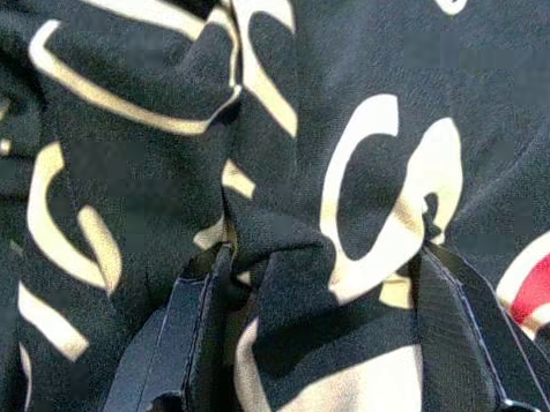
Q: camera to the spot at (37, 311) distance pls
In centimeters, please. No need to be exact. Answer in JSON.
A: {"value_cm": 9}
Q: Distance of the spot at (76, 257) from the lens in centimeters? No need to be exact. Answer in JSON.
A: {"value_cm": 9}
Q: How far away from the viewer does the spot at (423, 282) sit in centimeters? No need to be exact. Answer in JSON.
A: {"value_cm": 10}
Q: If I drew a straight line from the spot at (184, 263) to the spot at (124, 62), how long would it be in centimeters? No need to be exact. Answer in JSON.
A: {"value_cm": 4}
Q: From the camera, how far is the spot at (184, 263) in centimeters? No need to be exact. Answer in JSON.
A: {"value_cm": 9}
